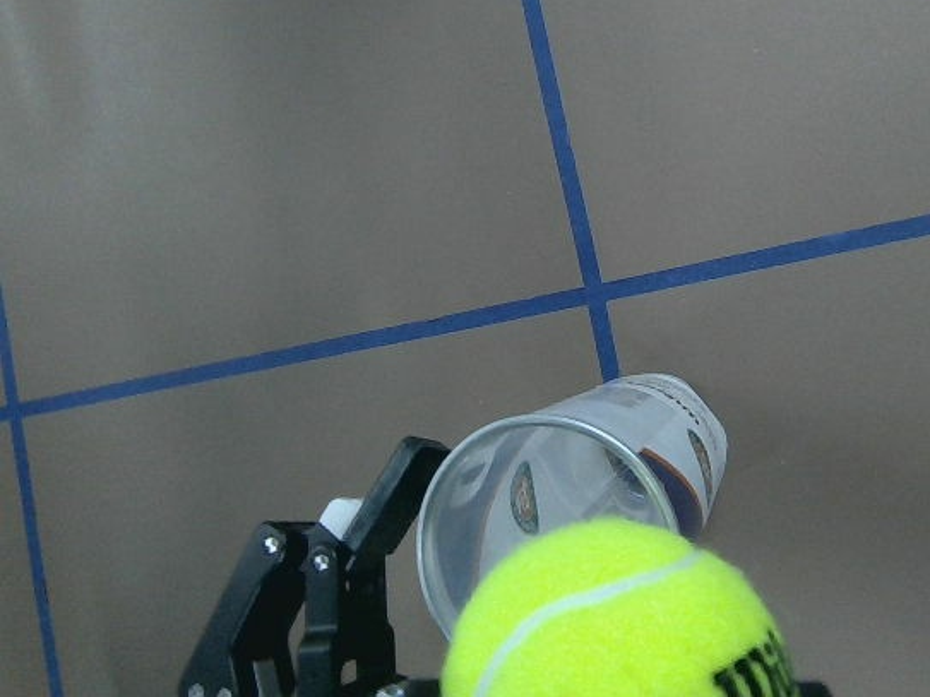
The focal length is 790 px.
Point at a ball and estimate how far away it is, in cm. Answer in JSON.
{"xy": [617, 613], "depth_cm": 12.9}
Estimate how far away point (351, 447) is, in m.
0.461
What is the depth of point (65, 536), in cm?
50.9
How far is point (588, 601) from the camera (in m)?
0.131
